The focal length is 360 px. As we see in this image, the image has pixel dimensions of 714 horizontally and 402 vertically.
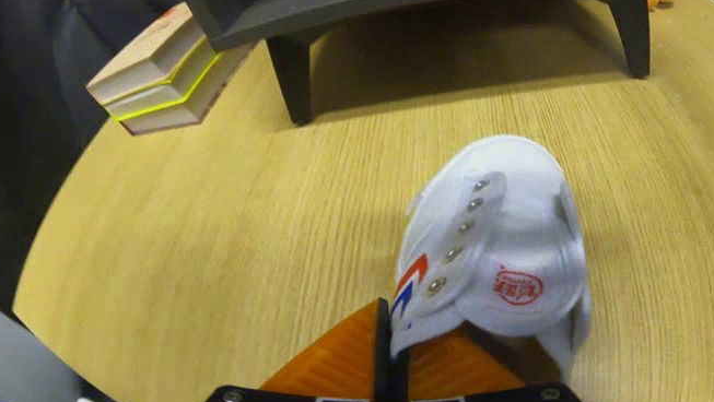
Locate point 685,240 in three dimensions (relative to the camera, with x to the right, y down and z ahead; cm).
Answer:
(19.5, 3.7, 14.8)

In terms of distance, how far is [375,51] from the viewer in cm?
34.7

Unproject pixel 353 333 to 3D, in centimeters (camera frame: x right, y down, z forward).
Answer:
(-0.2, 5.8, 12.7)

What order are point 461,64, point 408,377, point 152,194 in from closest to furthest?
point 408,377, point 461,64, point 152,194

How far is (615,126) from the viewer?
207 mm

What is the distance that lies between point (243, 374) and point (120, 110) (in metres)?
0.408

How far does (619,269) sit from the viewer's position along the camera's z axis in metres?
0.161

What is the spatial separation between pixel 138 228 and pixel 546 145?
0.383 metres

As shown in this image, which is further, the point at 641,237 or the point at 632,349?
the point at 641,237

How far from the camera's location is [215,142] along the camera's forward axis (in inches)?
14.01

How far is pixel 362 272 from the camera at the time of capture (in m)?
0.221

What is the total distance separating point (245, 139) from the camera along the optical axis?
33.9 cm

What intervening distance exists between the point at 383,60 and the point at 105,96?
37.1 cm

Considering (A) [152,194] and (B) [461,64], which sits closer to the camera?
(B) [461,64]

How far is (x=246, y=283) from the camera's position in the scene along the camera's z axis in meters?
0.246

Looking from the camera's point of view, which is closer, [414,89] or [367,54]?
[414,89]

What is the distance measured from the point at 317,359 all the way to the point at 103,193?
436 mm

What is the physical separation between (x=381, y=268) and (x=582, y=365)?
13.7 cm

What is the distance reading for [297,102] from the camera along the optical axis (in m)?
0.302

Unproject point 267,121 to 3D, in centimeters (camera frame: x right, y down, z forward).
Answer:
(-9.1, -8.8, 34.1)

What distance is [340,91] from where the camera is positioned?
32.8 cm

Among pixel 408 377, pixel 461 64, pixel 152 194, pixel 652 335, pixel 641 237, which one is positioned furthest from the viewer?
pixel 152 194

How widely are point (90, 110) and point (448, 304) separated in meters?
0.967
